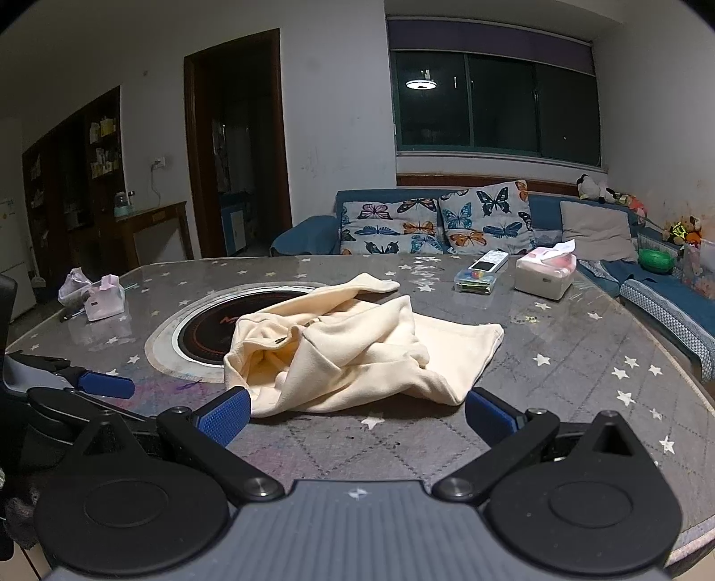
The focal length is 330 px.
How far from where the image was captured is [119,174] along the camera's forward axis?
238.5 cm

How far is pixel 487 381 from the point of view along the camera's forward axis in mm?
308

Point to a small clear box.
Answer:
[476,282]

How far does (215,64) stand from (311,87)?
110.1cm

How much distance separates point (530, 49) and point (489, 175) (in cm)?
145.8

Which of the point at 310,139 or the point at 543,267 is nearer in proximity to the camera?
the point at 543,267

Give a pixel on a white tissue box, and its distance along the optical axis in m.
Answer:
(543, 275), 0.471 m

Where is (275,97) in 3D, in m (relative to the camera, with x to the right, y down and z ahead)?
(-0.587, -1.528, 2.000)

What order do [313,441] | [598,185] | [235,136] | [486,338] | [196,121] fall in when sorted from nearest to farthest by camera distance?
[313,441] < [486,338] < [598,185] < [196,121] < [235,136]

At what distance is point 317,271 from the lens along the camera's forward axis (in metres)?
0.664

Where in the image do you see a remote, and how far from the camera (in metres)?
[489,262], 0.620 metres

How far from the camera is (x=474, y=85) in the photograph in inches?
91.69

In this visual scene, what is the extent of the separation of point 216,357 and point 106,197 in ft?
11.137

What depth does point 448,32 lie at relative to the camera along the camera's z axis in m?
2.086

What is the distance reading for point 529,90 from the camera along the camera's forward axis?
2.246m

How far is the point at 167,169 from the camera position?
7.544ft

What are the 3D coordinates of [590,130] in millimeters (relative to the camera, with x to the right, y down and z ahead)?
(2248, -1719, 2251)

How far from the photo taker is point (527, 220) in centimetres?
187.9

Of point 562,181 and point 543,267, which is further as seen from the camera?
point 562,181

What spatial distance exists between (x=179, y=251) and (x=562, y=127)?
3.669 meters

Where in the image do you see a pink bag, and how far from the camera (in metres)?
(105, 297), 0.507 metres
